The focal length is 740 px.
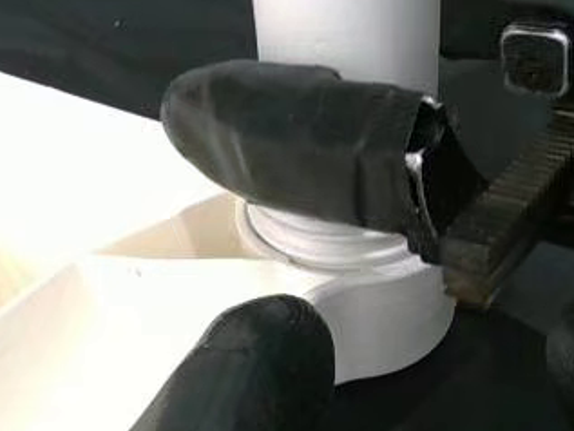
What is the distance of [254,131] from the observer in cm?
11.6

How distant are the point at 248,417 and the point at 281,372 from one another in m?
0.012

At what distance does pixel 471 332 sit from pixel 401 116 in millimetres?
90

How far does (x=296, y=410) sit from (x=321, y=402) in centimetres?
1.4

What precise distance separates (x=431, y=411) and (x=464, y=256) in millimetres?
70

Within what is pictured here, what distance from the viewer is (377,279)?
0.139m

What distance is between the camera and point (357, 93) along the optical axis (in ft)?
0.356

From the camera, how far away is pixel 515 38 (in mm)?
117

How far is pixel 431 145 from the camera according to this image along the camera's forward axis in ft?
0.323

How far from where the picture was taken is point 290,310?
102mm

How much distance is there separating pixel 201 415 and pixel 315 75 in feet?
0.212

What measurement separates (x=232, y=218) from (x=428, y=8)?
0.195 ft

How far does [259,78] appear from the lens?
0.120 metres

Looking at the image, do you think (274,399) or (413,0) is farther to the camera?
(413,0)

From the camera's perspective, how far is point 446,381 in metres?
0.165

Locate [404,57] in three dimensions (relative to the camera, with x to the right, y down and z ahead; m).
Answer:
(0.020, -0.027, 0.125)

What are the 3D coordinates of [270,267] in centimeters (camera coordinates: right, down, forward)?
(-0.3, 1.0, 14.0)

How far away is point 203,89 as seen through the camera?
0.124 meters

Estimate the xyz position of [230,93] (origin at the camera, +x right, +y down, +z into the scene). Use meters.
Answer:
(-0.009, -0.019, 0.121)
